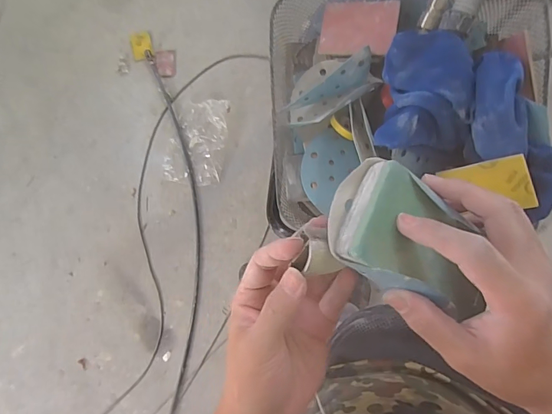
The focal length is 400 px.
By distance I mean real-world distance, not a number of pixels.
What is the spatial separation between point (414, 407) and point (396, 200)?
0.679 ft

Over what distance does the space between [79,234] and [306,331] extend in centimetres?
131.6

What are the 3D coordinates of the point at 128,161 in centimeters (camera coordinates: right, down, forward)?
(-52.9, -16.5, 141.1)

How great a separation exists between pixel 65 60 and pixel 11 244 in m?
0.704

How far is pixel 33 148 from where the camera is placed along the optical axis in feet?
4.799

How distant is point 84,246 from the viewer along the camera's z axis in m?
1.393

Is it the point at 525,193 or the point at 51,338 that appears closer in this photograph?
the point at 525,193

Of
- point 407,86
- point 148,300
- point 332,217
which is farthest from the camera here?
point 148,300

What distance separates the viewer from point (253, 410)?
10.74 inches

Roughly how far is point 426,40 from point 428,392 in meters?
0.389

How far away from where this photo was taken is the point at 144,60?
4.746ft

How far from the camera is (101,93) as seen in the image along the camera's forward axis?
4.721ft

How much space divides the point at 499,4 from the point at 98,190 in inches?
50.81

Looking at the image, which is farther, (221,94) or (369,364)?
(221,94)

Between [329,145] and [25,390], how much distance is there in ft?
4.738

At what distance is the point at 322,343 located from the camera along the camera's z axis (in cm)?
30.0

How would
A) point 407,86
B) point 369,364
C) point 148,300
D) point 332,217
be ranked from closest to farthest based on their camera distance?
point 332,217, point 369,364, point 407,86, point 148,300

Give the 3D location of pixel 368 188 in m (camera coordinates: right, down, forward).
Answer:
(0.060, -0.012, 0.258)

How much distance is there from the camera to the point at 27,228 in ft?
4.622

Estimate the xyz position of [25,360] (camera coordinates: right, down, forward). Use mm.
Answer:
(-885, 542, 1378)

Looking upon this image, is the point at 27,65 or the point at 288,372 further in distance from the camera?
the point at 27,65

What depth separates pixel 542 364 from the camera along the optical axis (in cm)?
23.6

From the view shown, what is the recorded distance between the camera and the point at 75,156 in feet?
4.741
